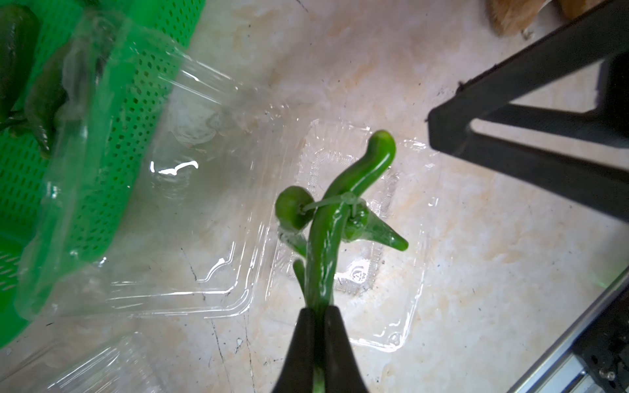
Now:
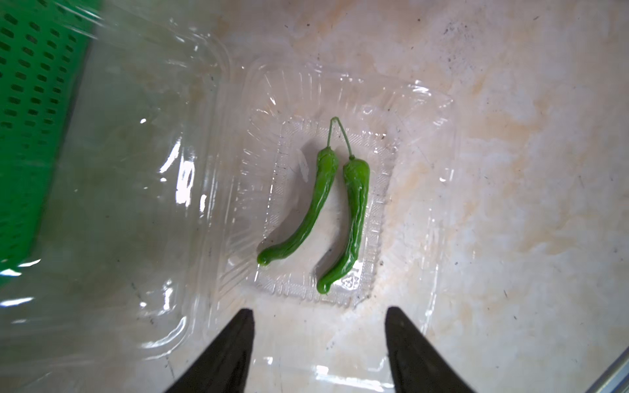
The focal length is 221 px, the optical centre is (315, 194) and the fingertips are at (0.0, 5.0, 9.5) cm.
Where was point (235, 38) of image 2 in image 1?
[284, 86]
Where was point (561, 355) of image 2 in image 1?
[512, 339]
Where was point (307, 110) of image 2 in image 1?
[334, 145]
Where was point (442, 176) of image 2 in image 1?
[430, 202]
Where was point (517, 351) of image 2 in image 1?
[480, 335]
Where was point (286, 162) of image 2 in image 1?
[315, 182]
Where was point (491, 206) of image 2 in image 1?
[465, 224]
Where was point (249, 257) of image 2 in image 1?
[284, 254]
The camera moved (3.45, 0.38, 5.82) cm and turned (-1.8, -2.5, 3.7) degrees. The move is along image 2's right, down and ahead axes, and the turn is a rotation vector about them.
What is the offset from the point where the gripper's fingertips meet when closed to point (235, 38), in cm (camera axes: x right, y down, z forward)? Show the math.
Match in image 1: (284, 86)
Lens distortion: small
Corrected for the turn = (284, 86) rotated by (1.8, 2.5, -3.7) degrees = (286, 80)
Shift in x = 286 − 235 = 51 px
Pixels from centre = 286 − 315 = -29 px
Depth = (focal length × move right − pixels from centre × move ahead) / shift = (221 × 3.45 − (-29) × 5.82) / 51 = (762.45 − (-168.78)) / 51 = 931.23 / 51 = 18.3 cm
Right of the camera ≈ -6.7 cm
Down from the camera ≈ -12.1 cm
From the fingertips = (right, down, depth) − fingertips = (-6.7, -12.1, 18.3) − (0.0, 5.0, 9.5) = (-6.7, -17.1, 8.8) cm
Between the fingers? no
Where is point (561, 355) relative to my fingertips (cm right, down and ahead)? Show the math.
Match in image 1: (512, 339)
Lens distortion: small
Corrected for the turn = (512, 339) rotated by (1.8, 2.5, -3.7) degrees = (535, 322)
Shift in y = 322 − 355 = -33 px
Pixels from centre = 322 − 194 = 128 px
Depth = (focal length × move down − pixels from centre × move ahead) / shift = (221 × 0.38 − 128 × 5.82) / (-33) = (83.98 − 744.96) / (-33) = -660.98 / (-33) = 20.0 cm
Right of the camera ≈ 22.4 cm
Down from the camera ≈ 13.8 cm
From the fingertips = (right, down, depth) − fingertips = (22.4, 13.8, 20.0) − (0.0, 5.0, 9.5) = (22.4, 8.8, 10.5) cm
Between the fingers? no
